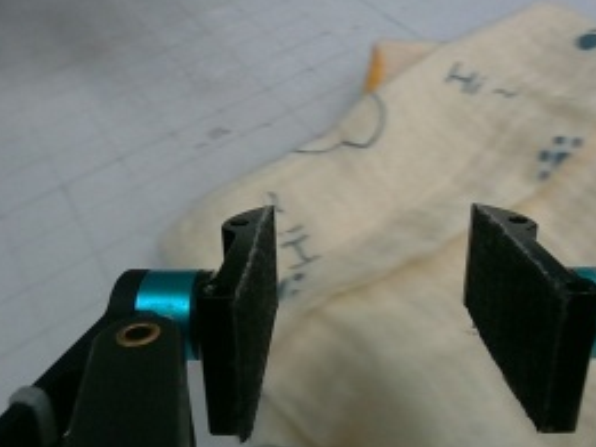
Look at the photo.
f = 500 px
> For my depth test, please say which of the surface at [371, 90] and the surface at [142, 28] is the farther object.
surface at [142, 28]
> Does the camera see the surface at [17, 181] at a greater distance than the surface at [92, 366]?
Yes.
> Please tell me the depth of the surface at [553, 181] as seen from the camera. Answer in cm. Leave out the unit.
18.0
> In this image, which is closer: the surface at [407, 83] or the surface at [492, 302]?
surface at [492, 302]
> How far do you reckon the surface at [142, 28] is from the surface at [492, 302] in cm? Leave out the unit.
24.0
